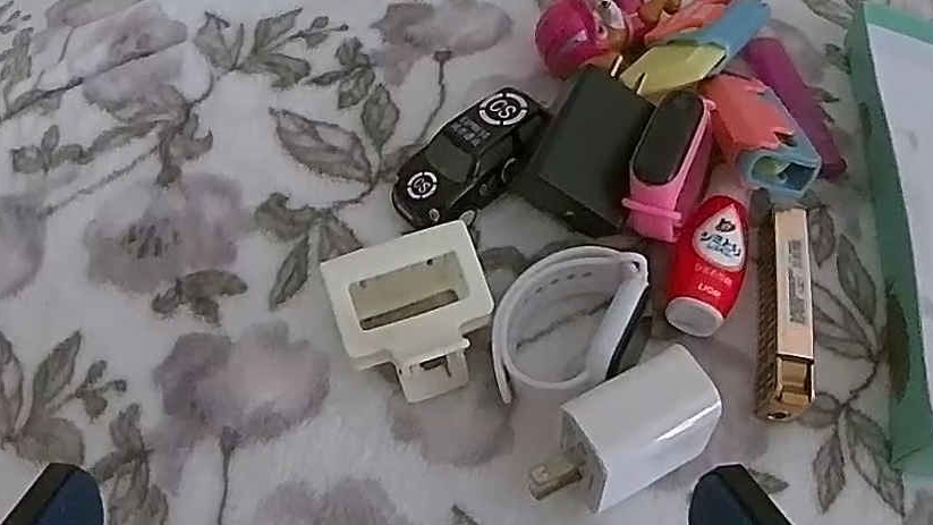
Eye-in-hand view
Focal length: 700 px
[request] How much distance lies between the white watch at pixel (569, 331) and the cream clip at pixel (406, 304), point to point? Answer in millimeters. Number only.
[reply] 60
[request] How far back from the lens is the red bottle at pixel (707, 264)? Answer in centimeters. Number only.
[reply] 23.0
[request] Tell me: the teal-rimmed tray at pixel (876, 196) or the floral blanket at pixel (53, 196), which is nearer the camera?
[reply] teal-rimmed tray
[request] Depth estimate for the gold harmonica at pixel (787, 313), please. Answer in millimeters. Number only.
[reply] 217
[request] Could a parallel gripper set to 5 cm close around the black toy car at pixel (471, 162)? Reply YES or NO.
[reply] YES
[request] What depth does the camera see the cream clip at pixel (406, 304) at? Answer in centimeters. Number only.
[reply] 24.4
